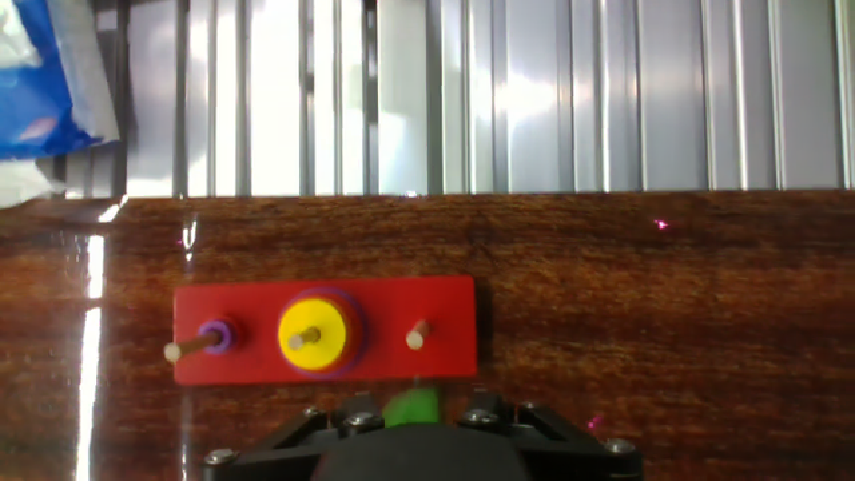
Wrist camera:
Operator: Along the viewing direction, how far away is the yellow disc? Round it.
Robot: 0.32 m
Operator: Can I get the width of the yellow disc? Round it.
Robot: 0.04 m
